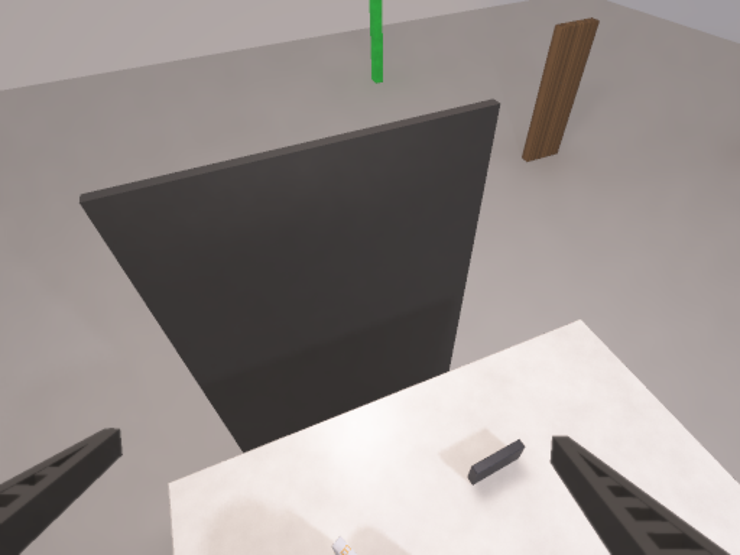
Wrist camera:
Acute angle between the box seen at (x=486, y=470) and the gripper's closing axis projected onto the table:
28 degrees
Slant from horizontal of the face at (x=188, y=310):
90 degrees
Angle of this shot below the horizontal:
47 degrees
